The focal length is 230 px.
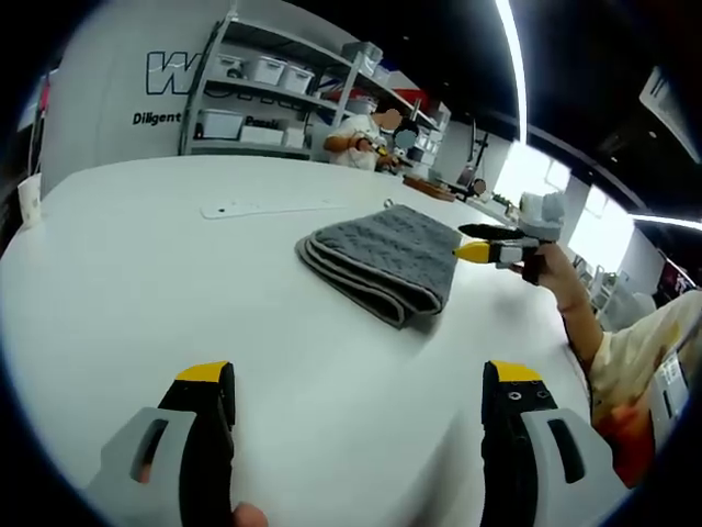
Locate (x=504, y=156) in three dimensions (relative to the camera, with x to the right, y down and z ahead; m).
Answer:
(3.656, -2.631, 4.446)

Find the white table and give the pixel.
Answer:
[132,286]

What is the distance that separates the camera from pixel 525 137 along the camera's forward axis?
3.626 m

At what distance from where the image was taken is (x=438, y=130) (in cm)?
410.4

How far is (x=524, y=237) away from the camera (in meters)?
0.281

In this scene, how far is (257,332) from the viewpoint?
15.7 cm

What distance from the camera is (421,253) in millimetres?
308

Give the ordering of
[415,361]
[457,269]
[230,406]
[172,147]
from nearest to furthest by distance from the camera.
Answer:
[230,406]
[415,361]
[457,269]
[172,147]

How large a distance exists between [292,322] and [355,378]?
0.220 feet

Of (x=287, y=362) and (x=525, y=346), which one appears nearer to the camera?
(x=287, y=362)

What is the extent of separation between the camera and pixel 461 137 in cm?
497.9

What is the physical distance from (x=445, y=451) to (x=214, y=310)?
0.652 ft

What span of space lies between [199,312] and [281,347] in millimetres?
73

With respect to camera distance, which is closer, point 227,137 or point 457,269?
point 457,269

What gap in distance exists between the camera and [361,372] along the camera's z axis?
15.5 centimetres

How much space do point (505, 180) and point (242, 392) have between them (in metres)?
6.160

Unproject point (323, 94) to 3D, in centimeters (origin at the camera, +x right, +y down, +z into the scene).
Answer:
(-42.8, -219.0, 243.7)

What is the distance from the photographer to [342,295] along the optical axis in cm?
22.7
